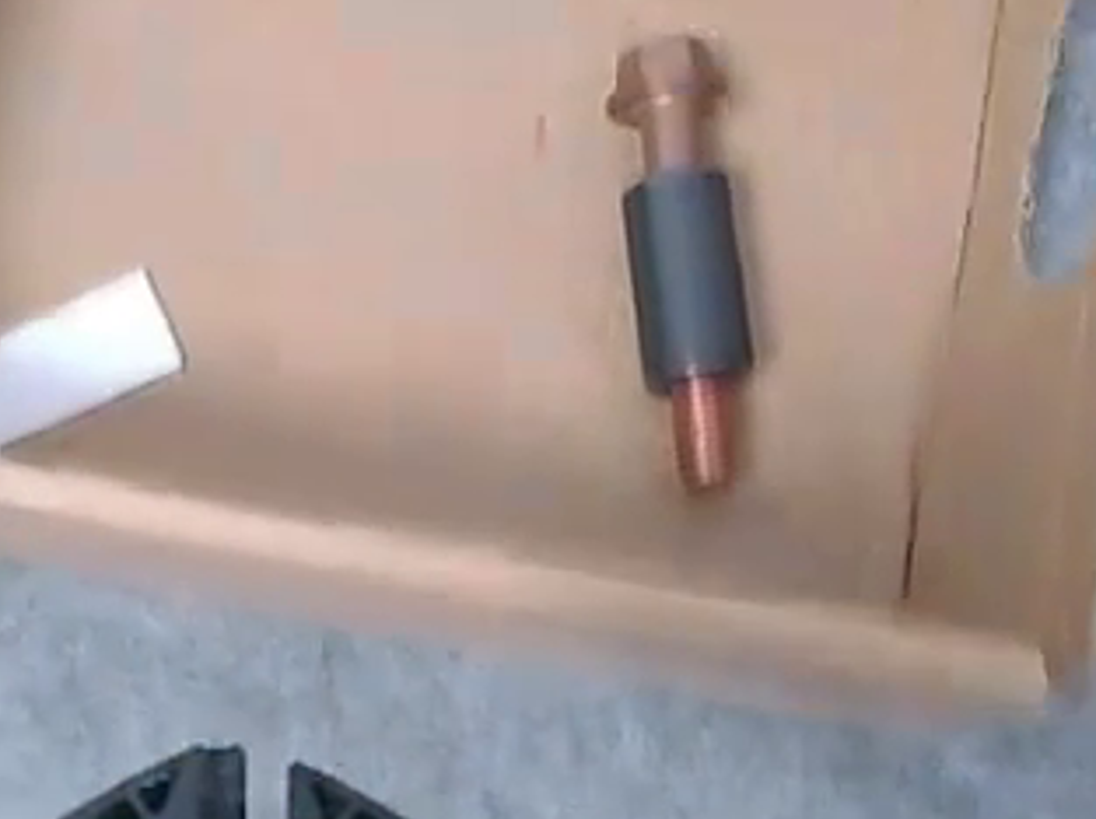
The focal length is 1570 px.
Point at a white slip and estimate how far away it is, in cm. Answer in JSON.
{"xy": [29, 365], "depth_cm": 26.9}
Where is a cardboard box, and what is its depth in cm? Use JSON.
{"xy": [271, 561], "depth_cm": 19.6}
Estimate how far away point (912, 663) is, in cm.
18.9
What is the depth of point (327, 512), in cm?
26.3
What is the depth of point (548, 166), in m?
0.27
